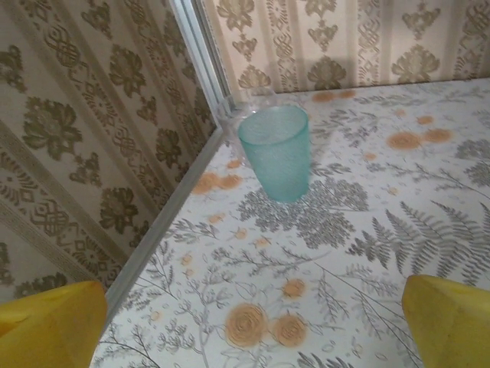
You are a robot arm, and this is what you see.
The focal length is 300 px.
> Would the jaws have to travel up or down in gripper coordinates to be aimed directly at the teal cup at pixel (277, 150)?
down
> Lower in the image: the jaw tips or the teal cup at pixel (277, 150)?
the jaw tips
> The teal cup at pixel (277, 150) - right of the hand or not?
yes
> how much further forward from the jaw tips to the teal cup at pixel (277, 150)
0.216 m
